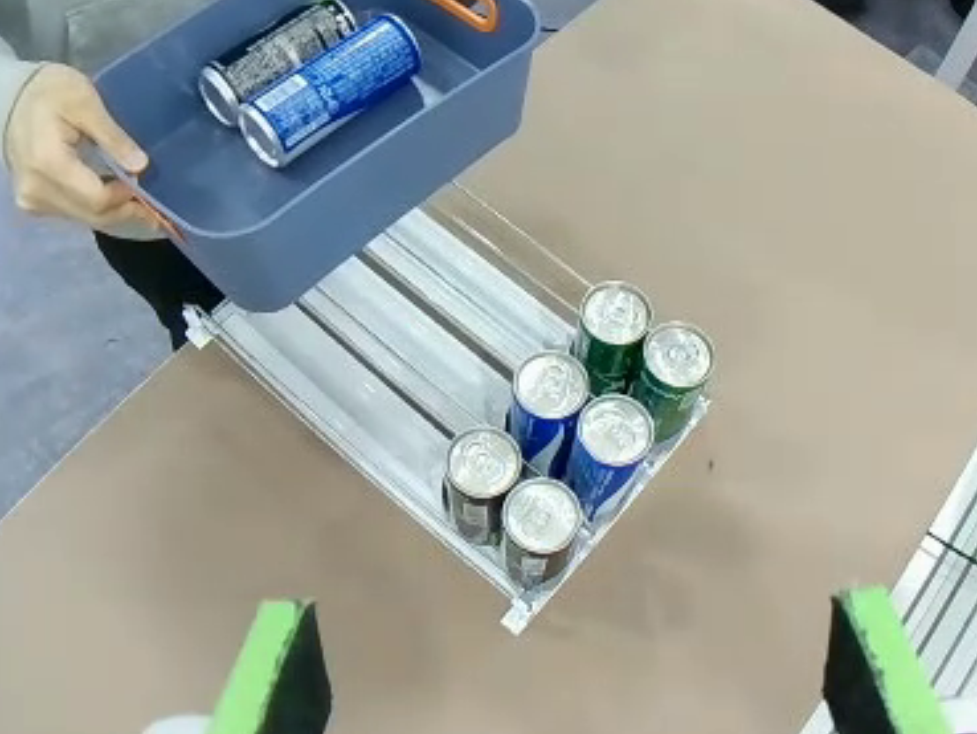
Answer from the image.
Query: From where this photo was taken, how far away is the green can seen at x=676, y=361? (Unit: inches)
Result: 26.1 inches.
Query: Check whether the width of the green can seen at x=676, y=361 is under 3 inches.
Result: Yep.
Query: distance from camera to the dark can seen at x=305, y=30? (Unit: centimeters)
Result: 64.8 centimeters.
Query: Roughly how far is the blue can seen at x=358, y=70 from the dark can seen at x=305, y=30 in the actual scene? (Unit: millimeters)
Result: 58 millimeters.
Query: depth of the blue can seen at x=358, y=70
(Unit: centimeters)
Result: 63.5 centimeters.
